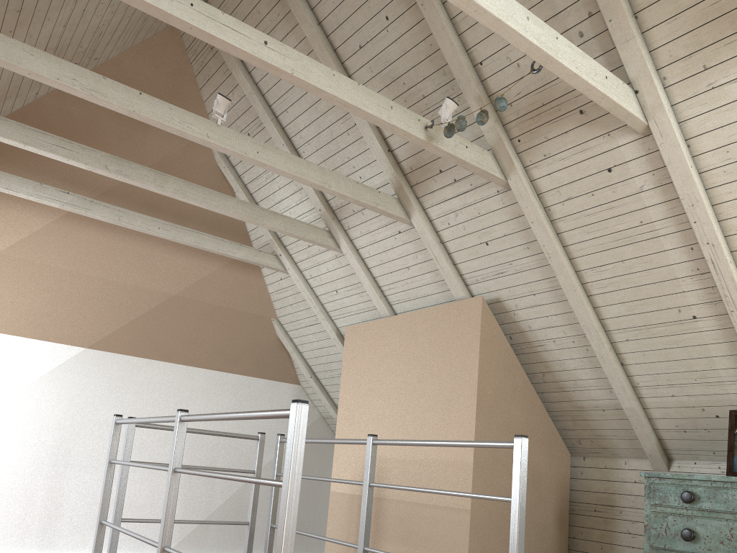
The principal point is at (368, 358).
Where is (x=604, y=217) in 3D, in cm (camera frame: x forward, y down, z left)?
(243, -54, -91)

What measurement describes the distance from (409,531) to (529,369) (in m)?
1.01

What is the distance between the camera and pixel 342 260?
143 inches

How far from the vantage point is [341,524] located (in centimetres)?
359

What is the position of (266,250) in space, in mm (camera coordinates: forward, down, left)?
(4084, -700, 657)

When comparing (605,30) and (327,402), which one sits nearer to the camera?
(605,30)

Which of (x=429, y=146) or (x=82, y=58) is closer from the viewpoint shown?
(x=429, y=146)

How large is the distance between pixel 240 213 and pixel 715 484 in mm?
2399

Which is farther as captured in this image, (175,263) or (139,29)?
(175,263)

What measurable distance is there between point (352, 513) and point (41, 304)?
87.1 inches

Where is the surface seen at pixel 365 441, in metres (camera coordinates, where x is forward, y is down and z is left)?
(2.60, 0.34, 0.01)

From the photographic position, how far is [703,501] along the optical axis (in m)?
2.27

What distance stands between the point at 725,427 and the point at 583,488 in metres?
0.85

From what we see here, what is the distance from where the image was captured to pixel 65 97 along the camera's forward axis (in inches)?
129

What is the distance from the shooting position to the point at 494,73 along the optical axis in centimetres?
236

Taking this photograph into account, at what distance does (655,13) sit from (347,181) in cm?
135

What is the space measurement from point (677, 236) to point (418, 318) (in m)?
1.39

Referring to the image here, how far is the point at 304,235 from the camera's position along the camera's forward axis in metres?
3.39

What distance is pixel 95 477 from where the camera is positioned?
3.98 m

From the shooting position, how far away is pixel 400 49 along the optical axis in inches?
101

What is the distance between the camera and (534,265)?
279 centimetres

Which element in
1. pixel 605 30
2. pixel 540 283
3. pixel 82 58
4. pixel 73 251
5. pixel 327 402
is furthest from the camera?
pixel 327 402

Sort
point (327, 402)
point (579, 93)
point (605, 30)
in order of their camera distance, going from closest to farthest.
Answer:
point (605, 30) → point (579, 93) → point (327, 402)
